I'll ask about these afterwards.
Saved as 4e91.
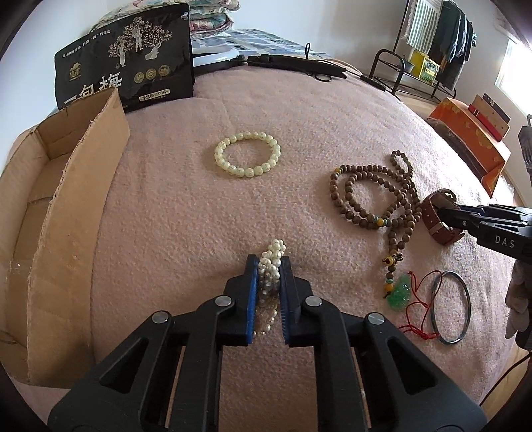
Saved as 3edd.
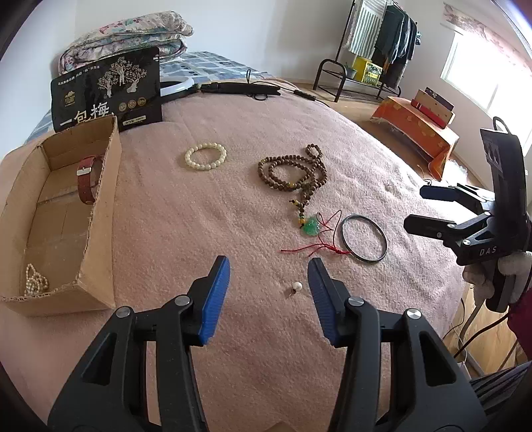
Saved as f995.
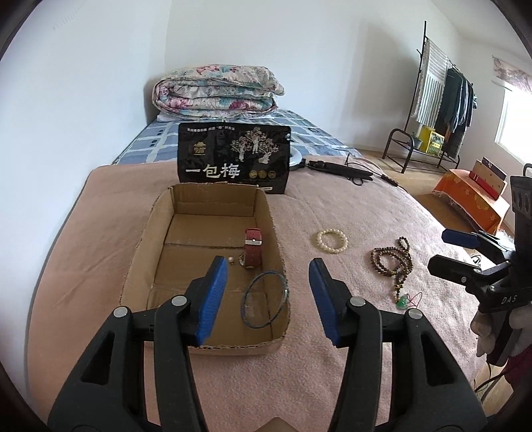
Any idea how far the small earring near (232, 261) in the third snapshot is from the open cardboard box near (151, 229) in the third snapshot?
12.6 centimeters.

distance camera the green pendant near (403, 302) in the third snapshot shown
25.0 centimeters.

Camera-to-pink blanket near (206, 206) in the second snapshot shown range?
21.8 centimeters.

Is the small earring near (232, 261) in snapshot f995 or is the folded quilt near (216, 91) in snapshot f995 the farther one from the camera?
The folded quilt.

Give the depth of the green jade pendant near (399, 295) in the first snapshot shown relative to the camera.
11.4 centimeters.

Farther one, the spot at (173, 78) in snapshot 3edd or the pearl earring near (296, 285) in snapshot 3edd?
The spot at (173, 78) in snapshot 3edd.

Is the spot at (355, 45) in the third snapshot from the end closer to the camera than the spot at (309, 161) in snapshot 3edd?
No.

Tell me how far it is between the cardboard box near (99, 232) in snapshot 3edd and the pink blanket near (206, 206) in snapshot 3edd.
11.9 centimeters.

